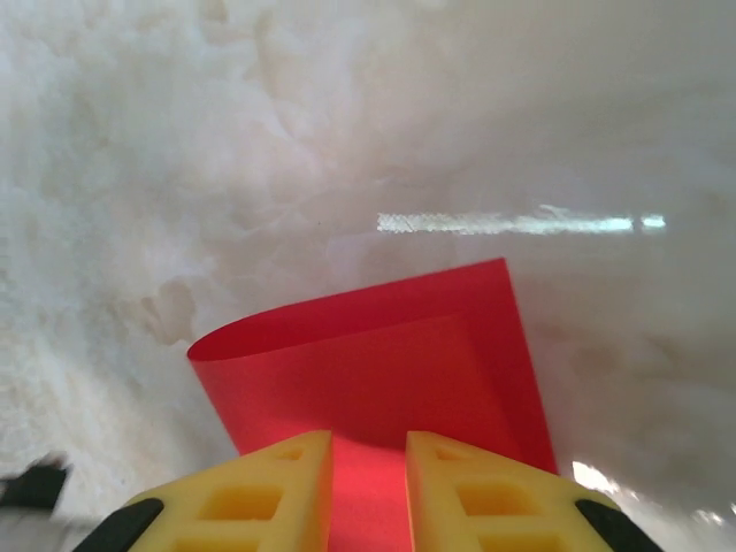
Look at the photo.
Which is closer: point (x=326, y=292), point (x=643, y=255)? Point (x=643, y=255).
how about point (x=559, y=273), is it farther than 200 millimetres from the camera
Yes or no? No.
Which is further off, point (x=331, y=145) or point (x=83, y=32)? Point (x=83, y=32).
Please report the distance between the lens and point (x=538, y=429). 97 millimetres.
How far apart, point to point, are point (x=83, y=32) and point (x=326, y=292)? 152 millimetres.
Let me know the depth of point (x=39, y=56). 203 millimetres.
